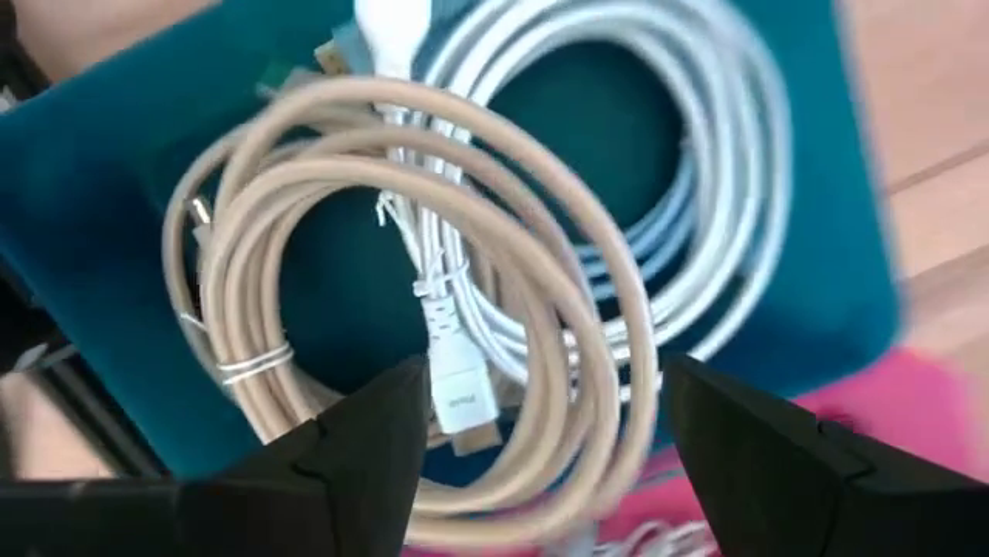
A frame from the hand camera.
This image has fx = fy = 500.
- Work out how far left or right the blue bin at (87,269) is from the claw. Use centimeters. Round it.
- 15 cm to the left
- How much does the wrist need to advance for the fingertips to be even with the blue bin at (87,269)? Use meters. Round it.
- 0.06 m
